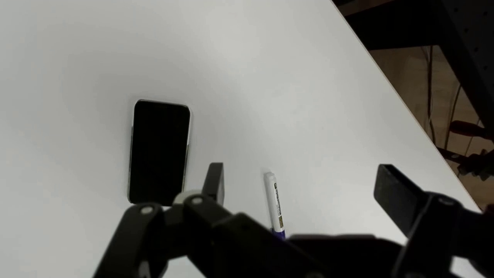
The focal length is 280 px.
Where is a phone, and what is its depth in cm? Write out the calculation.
Position in the image: (162, 118)
Endpoints: (131, 151), (186, 155)
Apparent span = √((186 - 131)² + (155 - 151)²) = 55 px
Physical span ≈ 7.4 cm
Depth = focal length × physical span / apparent span = 280 × 7.4 / 55 = 37.7 cm
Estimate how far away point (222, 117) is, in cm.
39.0
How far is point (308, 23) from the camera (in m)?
0.372
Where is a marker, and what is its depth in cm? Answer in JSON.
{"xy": [270, 180], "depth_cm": 41.8}
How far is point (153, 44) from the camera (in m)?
0.353
